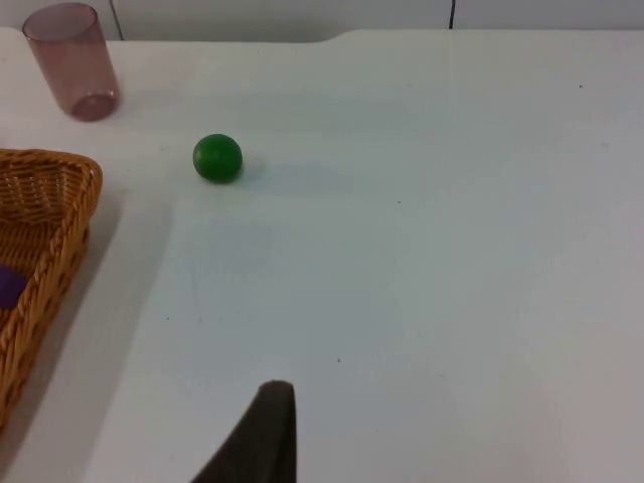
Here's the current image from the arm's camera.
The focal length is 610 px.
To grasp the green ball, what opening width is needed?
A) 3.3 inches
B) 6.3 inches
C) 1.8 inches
C)
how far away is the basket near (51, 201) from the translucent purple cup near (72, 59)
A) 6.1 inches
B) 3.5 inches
A)
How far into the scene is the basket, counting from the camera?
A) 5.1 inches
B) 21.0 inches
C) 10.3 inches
B)
